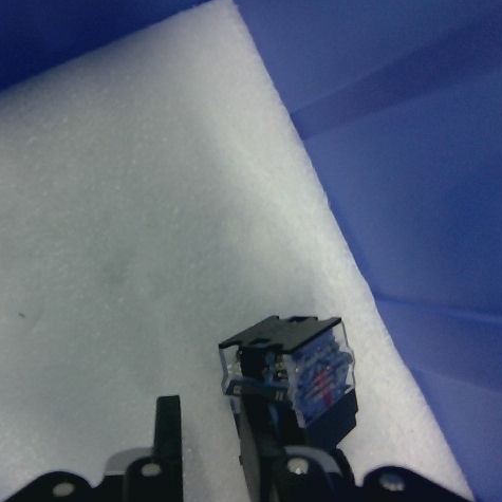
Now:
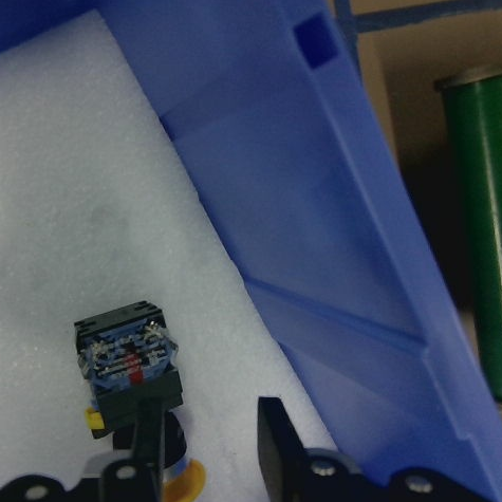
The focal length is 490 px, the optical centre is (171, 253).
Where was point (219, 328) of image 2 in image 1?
hidden
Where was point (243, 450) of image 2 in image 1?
hidden
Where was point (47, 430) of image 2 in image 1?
hidden
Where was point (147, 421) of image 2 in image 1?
on the gripper
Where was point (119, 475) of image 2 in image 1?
on the gripper
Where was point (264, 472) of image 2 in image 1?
on the gripper
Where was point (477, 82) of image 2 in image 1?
out of view
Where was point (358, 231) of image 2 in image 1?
out of view
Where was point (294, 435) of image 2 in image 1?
on the gripper
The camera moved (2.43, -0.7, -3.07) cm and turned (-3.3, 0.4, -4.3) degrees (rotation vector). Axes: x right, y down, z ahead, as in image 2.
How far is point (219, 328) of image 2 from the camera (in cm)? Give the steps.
In image 1: hidden, so can't triangulate
Depth ≈ 22.8 cm
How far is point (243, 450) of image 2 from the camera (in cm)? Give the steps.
In image 1: hidden, so can't triangulate
Depth ≈ 23.5 cm
